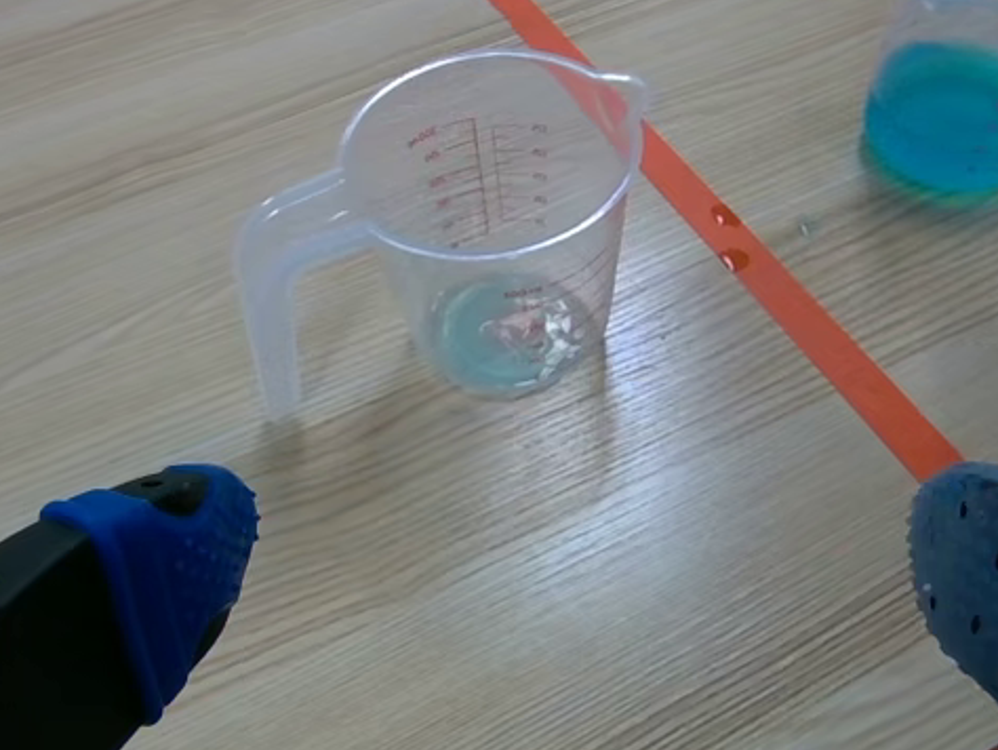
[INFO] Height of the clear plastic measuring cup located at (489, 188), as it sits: 8.8 cm.
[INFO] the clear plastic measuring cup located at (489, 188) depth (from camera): 31.0 cm.
